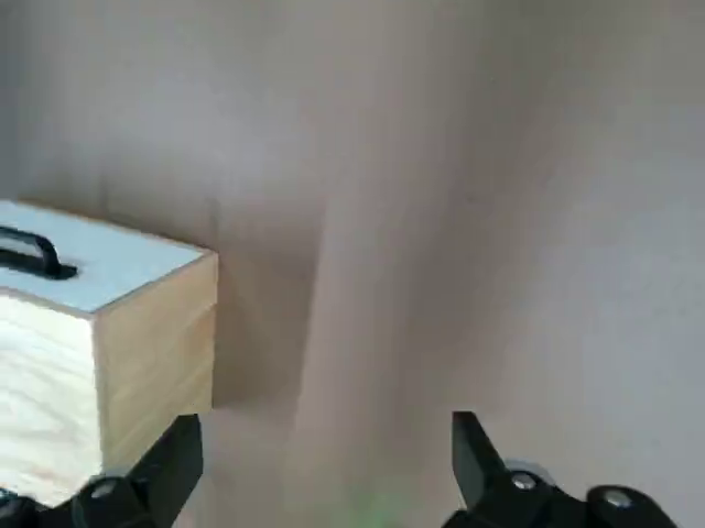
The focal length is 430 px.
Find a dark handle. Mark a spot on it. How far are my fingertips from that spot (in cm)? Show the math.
Where the fingertips would meet: pixel (330, 415), depth ≈ 15.6 cm
Dark handle: pixel (45, 266), depth ≈ 41.9 cm
Ahead = object depth - fingertip depth = 41.9 - 15.6 = 26.3 cm
Right of the fingertips ≈ -29.7 cm
Down from the fingertips ≈ -5.4 cm
Total distance = √(ahead² + right² + down²) = √(26.3² + (-29.7)² + (-5.4)²) = 40.0 cm
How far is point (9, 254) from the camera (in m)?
0.43
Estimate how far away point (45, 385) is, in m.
0.41
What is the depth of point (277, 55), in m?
0.46
